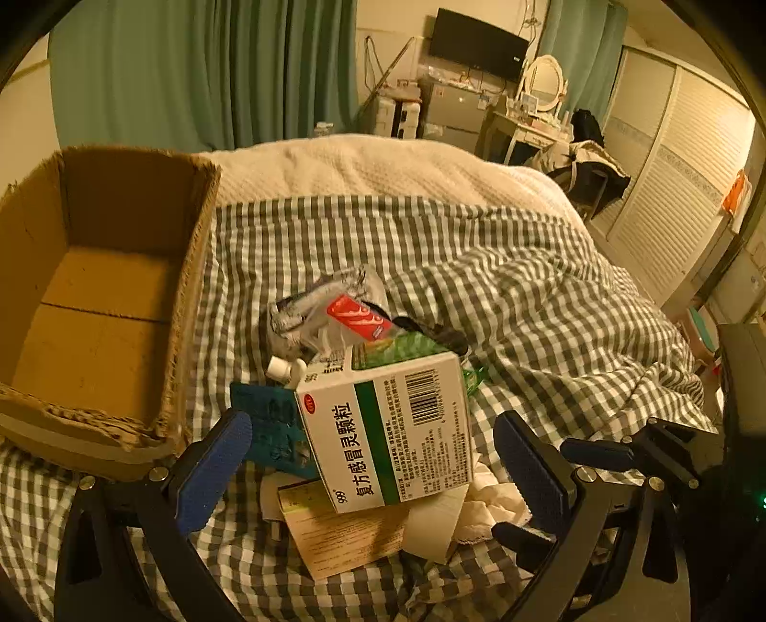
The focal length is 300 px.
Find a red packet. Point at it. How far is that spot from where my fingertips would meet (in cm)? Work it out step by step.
Where the fingertips would meet: at (371, 404), depth ≈ 13.1 cm
Red packet: at (359, 315), depth ≈ 24.2 cm
Ahead = object depth − fingertip depth = 24.2 − 13.1 = 11.1 cm
Right of the fingertips ≈ -1.0 cm
Down from the fingertips ≈ -4.5 cm
Distance = √(ahead² + right² + down²) = √(11.1² + (-1.0)² + (-4.5)²) = 12.0 cm
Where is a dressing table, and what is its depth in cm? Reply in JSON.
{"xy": [535, 119], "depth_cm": 152.6}
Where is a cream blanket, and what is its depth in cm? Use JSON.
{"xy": [363, 167], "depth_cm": 42.5}
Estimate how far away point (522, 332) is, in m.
0.286
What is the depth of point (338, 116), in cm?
175.9
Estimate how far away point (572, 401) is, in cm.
22.0
